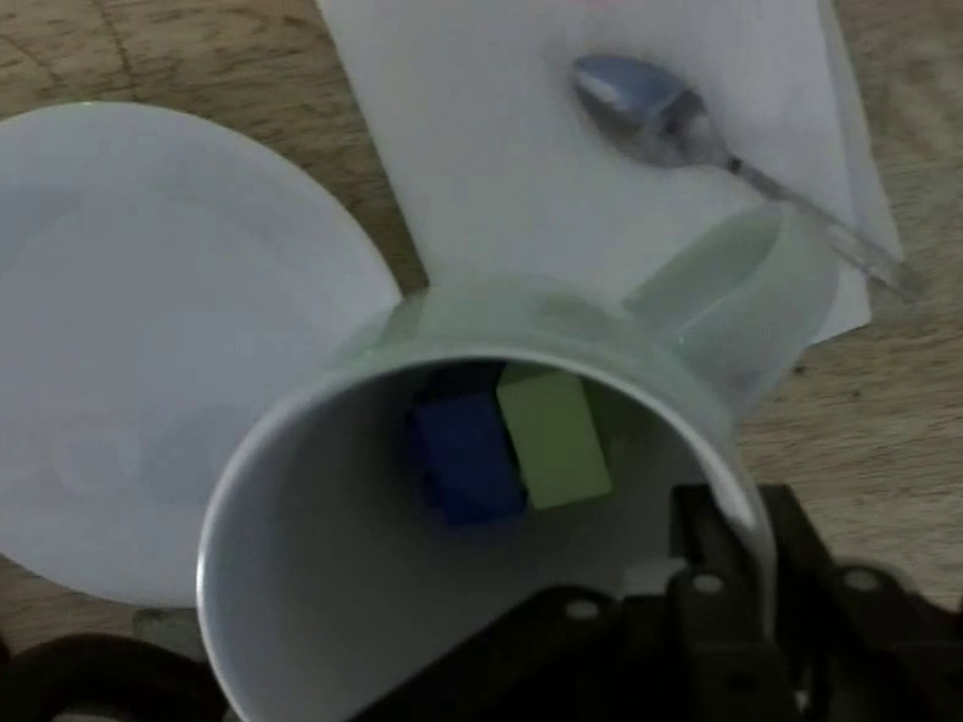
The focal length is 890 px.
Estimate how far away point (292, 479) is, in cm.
17.3
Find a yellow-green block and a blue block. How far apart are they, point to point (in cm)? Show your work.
Yellow-green block: pixel (556, 441), depth ≈ 20.6 cm
Blue block: pixel (469, 459), depth ≈ 21.0 cm
Offset in the image plane ≈ 2.1 cm
Depth offset = 21.0 - 20.6 = 0.4 cm
Straight-line distance = √(offset in the image plane² + depth offset²) = √(2.1² + 0.4²) = 2.1 cm
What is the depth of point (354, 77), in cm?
27.6
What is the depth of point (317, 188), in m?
0.278
